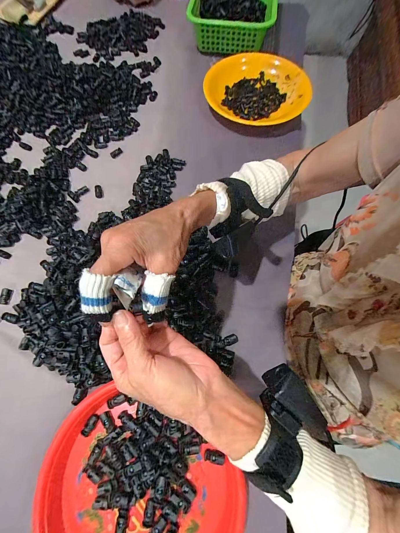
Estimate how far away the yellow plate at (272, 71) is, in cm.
54.7
